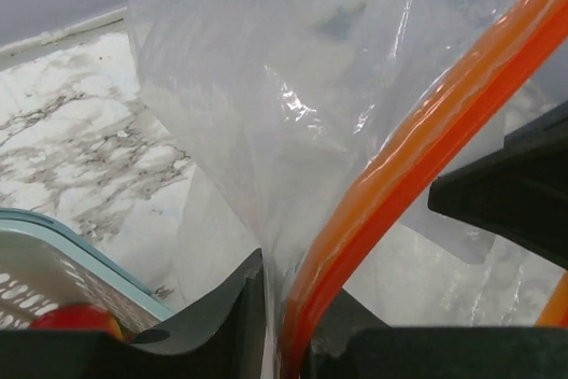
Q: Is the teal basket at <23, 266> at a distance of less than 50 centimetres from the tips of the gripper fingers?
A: Yes.
